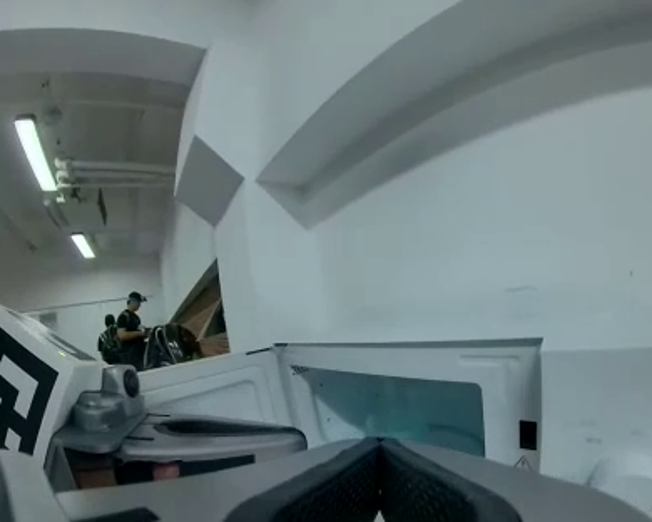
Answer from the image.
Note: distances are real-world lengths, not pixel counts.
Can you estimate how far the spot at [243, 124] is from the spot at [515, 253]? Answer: Roughly 837 mm in a straight line.
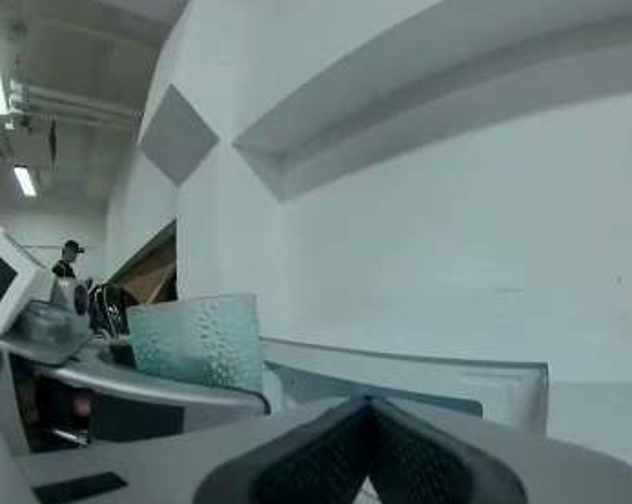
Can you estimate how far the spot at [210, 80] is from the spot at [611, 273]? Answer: Roughly 977 mm in a straight line.
